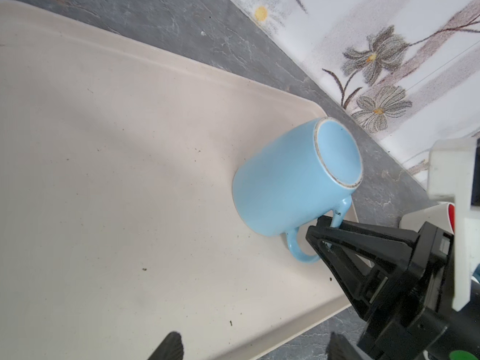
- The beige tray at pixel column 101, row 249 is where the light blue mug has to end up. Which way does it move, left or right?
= left
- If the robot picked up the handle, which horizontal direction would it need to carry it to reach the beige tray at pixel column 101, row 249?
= left
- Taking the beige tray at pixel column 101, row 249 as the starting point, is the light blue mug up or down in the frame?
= up
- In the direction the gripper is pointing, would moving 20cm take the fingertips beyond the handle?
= Yes.
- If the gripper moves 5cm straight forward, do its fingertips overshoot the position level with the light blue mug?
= No.
